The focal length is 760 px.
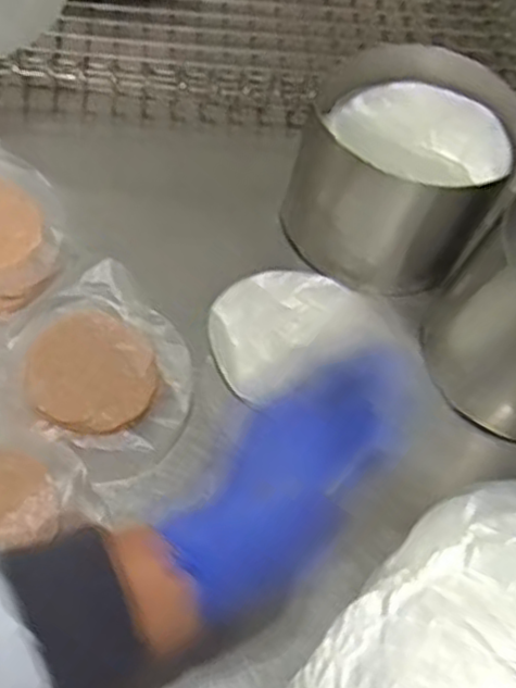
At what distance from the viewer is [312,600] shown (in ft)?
1.51

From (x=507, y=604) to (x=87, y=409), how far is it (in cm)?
28.0

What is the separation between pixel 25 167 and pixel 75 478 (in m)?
0.26

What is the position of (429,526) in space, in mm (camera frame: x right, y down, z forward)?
(104, 115, 476)

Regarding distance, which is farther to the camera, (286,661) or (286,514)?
(286,661)

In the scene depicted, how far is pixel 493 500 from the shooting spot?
0.50 meters

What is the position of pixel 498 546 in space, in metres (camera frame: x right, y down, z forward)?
(0.142, 0.125, 0.471)

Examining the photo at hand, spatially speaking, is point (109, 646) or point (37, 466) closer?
point (109, 646)

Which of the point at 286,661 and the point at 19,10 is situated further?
the point at 19,10

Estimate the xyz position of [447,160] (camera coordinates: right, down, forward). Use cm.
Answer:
(12.7, -12.1, 59.2)

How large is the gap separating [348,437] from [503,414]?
7.92 inches

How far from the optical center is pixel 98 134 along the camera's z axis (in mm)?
686

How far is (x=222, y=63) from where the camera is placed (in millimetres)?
754

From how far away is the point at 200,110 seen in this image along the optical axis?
0.71m

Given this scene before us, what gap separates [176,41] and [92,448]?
449 mm

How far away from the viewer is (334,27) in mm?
805

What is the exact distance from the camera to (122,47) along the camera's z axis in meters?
0.74

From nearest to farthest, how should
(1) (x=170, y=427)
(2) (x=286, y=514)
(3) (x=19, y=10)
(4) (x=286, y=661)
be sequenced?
(2) (x=286, y=514)
(4) (x=286, y=661)
(1) (x=170, y=427)
(3) (x=19, y=10)

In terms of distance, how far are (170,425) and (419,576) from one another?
0.590 feet

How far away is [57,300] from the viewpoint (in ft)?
1.71

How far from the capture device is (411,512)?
1.654 feet

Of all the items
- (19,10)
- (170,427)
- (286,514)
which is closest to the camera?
(286,514)

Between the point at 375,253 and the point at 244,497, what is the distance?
308 millimetres
